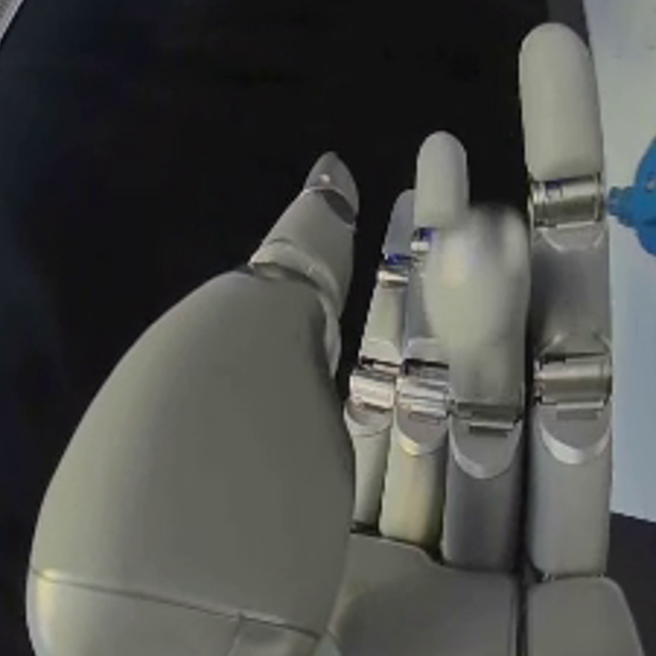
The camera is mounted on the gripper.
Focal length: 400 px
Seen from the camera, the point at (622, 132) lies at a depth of 23.9cm.
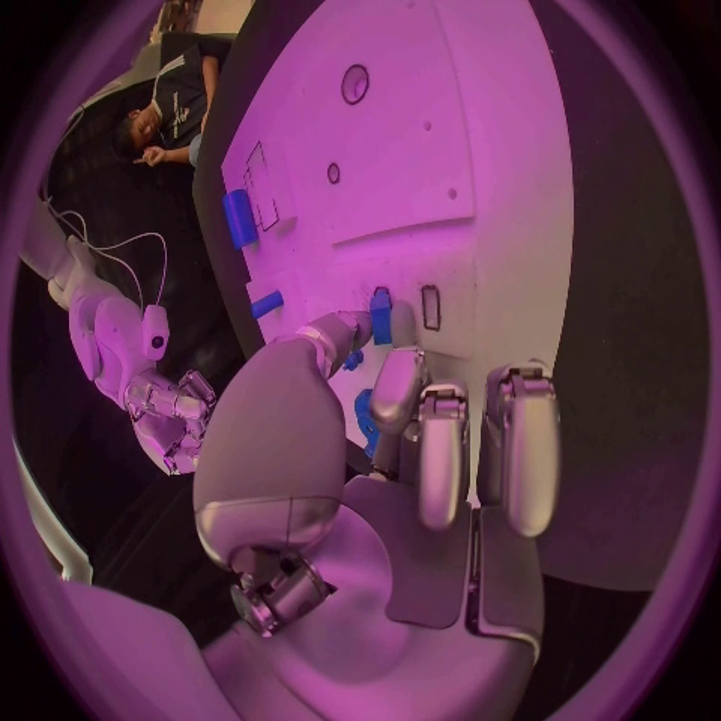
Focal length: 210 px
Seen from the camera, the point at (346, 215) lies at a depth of 13.2cm.
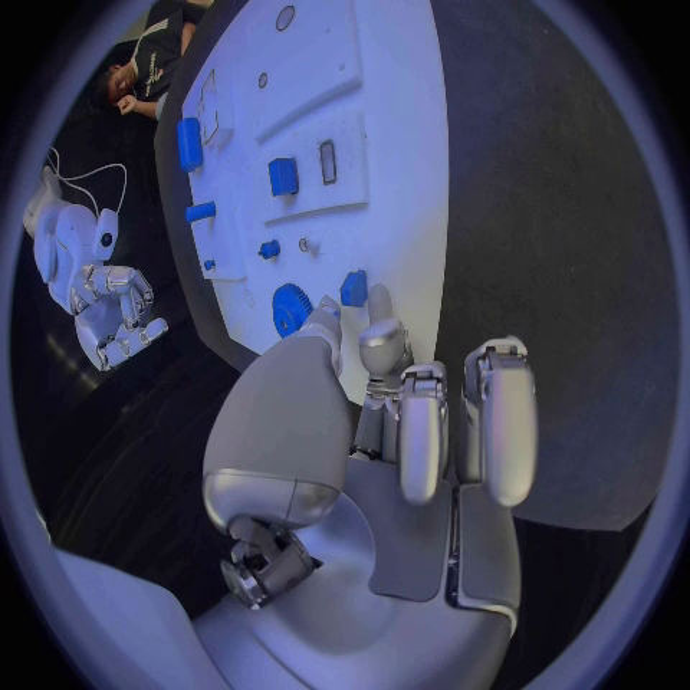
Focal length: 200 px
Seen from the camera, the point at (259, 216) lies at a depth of 17.4cm.
